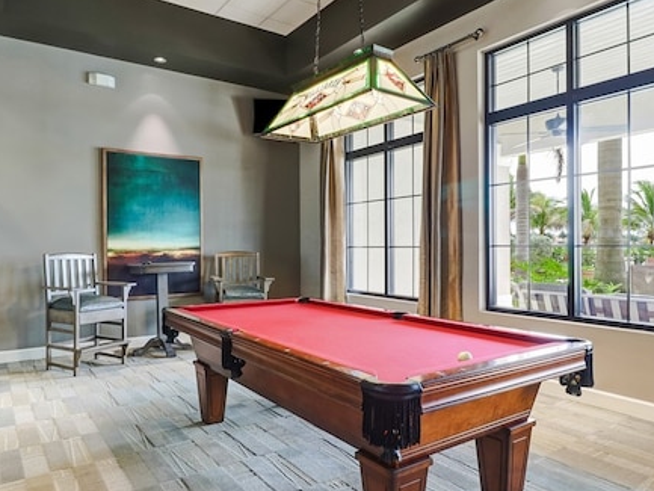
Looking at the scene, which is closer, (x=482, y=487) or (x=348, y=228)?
(x=482, y=487)

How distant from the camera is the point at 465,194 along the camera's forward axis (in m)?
4.43

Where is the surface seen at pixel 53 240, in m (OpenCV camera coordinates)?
(-2.87, -0.05, 4.84)

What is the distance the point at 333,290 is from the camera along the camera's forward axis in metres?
6.04

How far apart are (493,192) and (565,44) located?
1.29 meters

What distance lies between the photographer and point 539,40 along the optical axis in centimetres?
408

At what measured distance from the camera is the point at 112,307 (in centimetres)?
445

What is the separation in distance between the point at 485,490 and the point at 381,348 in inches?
30.6

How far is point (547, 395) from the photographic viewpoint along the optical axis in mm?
3835

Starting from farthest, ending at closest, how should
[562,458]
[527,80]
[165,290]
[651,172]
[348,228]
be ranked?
[348,228] > [165,290] > [527,80] > [651,172] > [562,458]

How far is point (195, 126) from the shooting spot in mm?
5773

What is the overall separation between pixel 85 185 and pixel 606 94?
4.90m

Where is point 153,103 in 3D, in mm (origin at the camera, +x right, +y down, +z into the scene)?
(-2041, -1659, 5471)

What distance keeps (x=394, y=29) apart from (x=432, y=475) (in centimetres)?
399

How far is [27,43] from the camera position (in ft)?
15.5

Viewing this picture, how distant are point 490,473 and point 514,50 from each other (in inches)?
142

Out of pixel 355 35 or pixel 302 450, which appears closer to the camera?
pixel 302 450

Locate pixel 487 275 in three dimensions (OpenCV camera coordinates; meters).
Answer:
(1.43, 0.27, 4.37)

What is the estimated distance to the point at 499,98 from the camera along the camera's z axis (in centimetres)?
438

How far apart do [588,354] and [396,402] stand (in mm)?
1104

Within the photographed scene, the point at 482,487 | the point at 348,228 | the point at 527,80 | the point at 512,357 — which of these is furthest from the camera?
the point at 348,228

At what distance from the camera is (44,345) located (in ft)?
15.6

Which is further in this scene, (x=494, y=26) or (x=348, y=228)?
(x=348, y=228)
